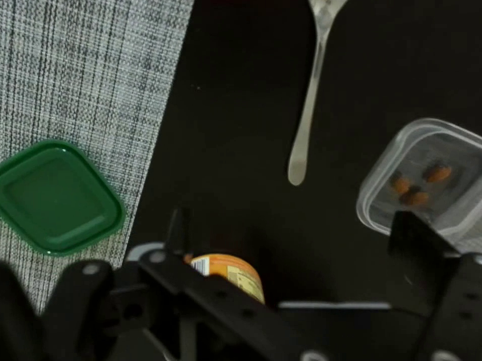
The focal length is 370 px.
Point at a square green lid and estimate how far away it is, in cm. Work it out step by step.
Pixel: (49, 194)
Opposite edges: (17, 153), (88, 245)
Size in pixels = √((88 - 17)² + (245 - 153)²) = 116 px
True size ≈ 9.0 cm
Distance = focal length × true size / size in pixels = 370 × 9.0 / 116 = 28.7 cm
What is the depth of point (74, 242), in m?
0.304
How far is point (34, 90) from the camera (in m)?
0.251
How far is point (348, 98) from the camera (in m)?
0.258
